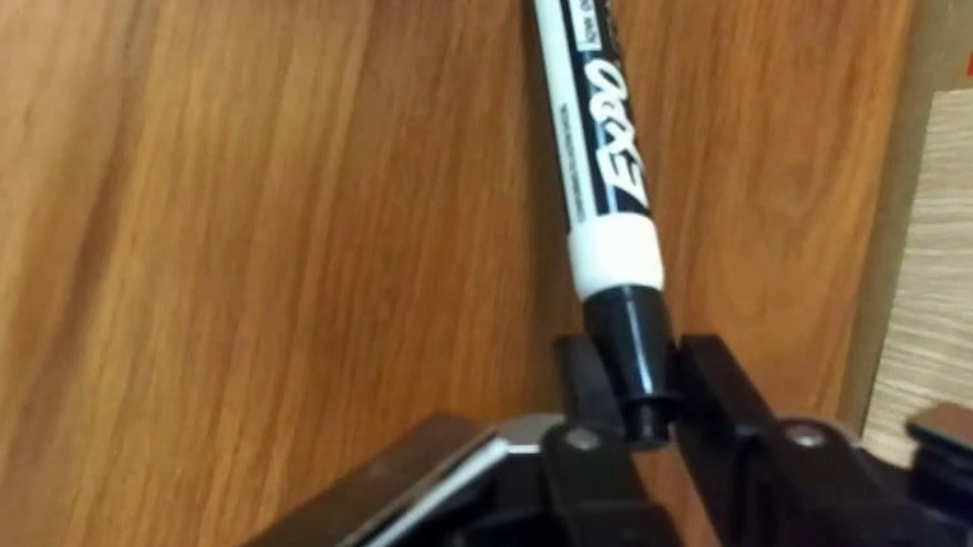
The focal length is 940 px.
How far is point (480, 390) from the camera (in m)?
0.22
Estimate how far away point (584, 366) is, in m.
0.16
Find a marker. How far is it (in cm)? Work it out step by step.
Position in the image: (616, 260)
Opposite edges: (562, 184), (643, 170)
Size in pixels = sqrt((643 - 562)**2 + (184 - 170)**2) = 82 px
Physical size ~ 1.6 cm
Distance = focal length * physical size / size in pixels = 940 * 1.6 / 82 = 18.3 cm
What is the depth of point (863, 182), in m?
0.24
